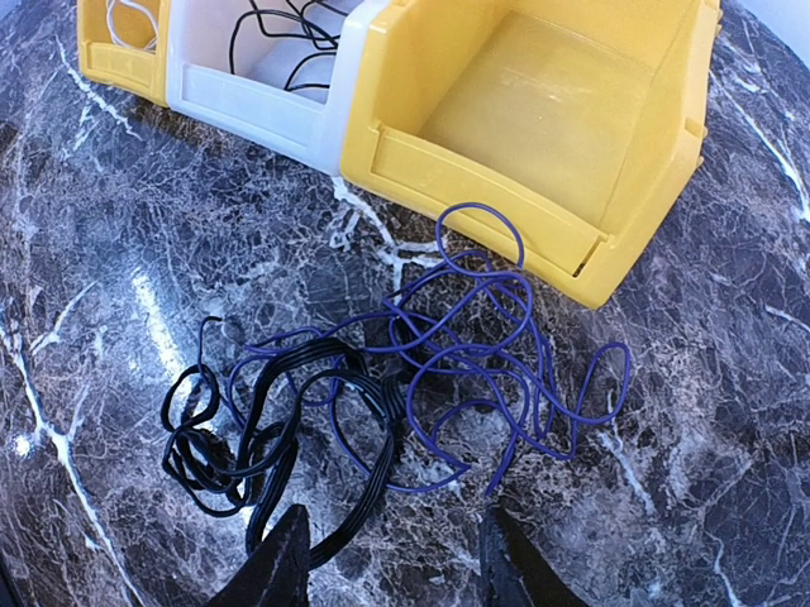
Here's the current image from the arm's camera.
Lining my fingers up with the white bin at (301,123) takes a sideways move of forty millimetres to the left.
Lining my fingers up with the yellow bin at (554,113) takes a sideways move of eighty-four millimetres to the right.
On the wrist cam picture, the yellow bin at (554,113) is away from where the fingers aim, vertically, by ninety-one millimetres up.
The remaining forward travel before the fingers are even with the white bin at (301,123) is one hundred twenty-five millimetres.
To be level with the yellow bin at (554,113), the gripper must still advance one hundred sixty-three millimetres.
